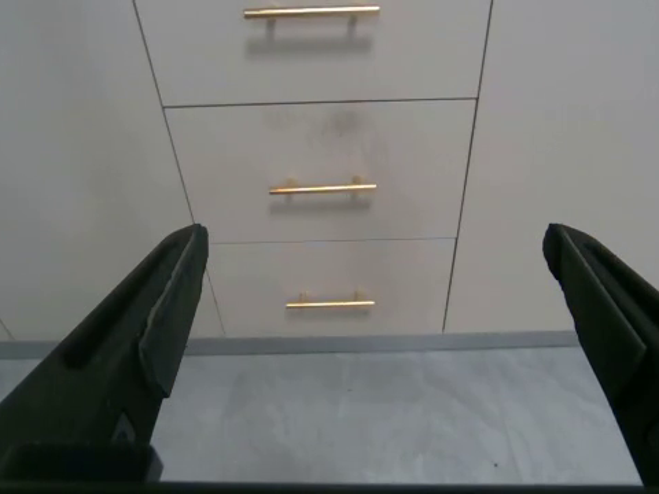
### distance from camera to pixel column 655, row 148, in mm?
I'd estimate 625 millimetres.

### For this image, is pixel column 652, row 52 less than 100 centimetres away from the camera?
yep

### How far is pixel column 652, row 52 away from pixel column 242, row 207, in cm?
Best guess: 58.9 centimetres.

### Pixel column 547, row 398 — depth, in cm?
82.7 centimetres, roughly.

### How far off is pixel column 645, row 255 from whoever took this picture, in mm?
Somewhere near 756 millimetres.

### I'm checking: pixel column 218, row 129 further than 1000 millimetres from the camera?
nope

